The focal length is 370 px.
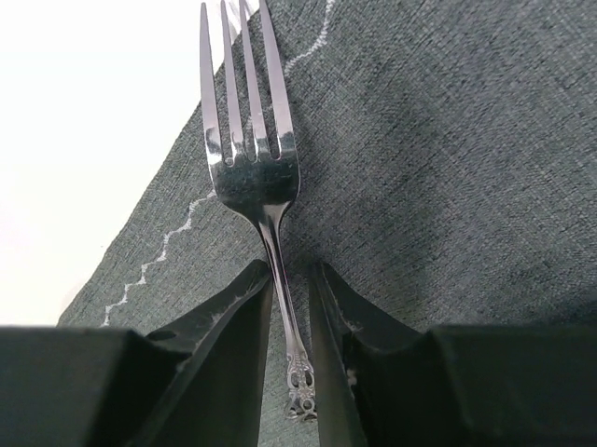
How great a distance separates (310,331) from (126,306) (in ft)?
0.325

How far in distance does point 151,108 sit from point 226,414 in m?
0.108

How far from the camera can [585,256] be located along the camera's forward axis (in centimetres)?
11.7

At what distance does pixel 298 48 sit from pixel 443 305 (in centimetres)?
10.6

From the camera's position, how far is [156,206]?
6.00 inches

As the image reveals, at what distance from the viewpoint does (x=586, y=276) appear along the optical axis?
12.0 centimetres

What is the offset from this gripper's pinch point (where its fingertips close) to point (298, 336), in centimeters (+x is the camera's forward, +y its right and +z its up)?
(0.6, 0.4, -3.1)

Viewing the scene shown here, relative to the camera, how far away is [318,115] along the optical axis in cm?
11.7

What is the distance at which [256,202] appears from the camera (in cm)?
12.4

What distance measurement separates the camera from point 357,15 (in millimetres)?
101

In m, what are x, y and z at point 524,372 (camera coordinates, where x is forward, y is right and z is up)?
(0.031, 0.019, -0.013)

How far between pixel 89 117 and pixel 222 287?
0.289ft

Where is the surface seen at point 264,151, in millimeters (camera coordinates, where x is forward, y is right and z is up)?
(119, -10, 23)

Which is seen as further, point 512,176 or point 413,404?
point 512,176

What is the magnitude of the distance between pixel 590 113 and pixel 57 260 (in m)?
0.228

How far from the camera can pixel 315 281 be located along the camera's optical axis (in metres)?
0.111

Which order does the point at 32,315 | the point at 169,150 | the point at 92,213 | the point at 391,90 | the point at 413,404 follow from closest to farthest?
the point at 413,404 → the point at 391,90 → the point at 169,150 → the point at 92,213 → the point at 32,315

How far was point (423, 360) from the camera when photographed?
0.032 metres

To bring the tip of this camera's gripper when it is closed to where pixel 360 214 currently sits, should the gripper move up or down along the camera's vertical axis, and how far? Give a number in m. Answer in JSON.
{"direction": "up", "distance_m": 0.021}

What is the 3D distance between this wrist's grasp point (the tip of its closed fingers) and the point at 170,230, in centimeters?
5.4

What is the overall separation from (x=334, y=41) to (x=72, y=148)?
115 mm

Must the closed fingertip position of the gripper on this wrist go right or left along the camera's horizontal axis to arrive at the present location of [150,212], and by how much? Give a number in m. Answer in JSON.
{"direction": "left", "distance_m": 0.059}

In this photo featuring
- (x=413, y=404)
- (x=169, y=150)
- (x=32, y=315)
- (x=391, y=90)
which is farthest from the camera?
(x=32, y=315)

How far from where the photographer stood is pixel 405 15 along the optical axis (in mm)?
98

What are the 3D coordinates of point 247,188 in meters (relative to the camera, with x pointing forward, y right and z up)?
(0.122, -0.016, 0.011)

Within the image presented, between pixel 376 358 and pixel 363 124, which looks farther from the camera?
pixel 363 124

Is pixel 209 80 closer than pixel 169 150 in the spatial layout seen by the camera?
Yes
